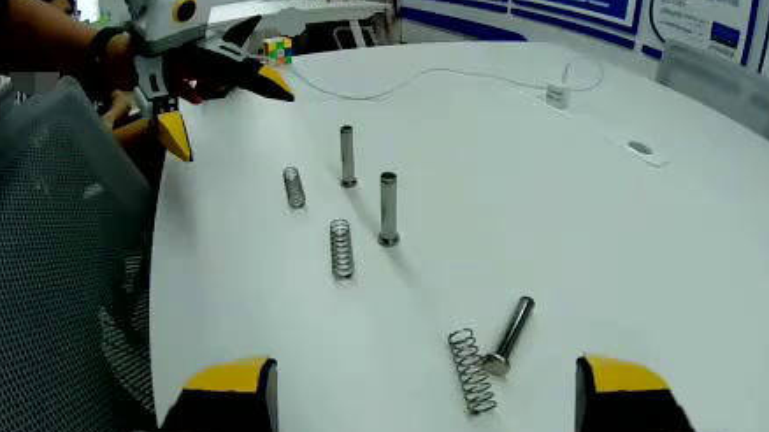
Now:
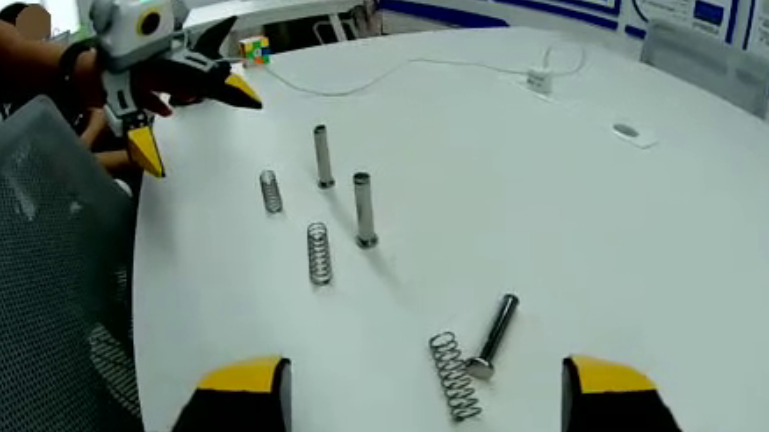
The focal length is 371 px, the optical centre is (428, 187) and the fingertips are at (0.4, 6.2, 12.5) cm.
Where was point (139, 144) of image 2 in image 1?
[169, 128]
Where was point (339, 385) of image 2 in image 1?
[352, 380]
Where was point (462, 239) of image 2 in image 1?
[481, 242]
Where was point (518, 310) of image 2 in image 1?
[534, 312]
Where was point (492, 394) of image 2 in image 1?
[507, 390]
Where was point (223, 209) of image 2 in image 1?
[245, 203]
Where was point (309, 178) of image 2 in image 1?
[332, 176]
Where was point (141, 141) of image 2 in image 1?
[171, 124]
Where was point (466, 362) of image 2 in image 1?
[483, 358]
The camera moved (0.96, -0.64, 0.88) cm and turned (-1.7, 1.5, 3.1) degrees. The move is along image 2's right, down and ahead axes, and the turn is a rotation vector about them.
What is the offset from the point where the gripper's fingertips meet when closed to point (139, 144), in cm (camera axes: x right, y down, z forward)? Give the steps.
Match in image 1: (169, 128)
Lens distortion: too large to triangulate
Depth: about 21.7 cm
Right of the camera: about -21.8 cm
Down from the camera: about -3.2 cm
Offset = (right, down, depth) - fingertips = (-21.8, -3.2, 21.7) - (0.4, 6.2, 12.5) = (-22.2, -9.4, 9.2) cm
Is that point where the fingertips would close? no
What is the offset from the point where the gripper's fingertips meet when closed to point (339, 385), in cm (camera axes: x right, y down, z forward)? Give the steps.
Match in image 1: (352, 380)
Lens distortion: too large to triangulate
Depth: about 17.7 cm
Right of the camera: about -4.8 cm
Down from the camera: about 10.8 cm
Offset = (right, down, depth) - fingertips = (-4.8, 10.8, 17.7) - (0.4, 6.2, 12.5) = (-5.2, 4.6, 5.2) cm
Is that point where the fingertips would close? no
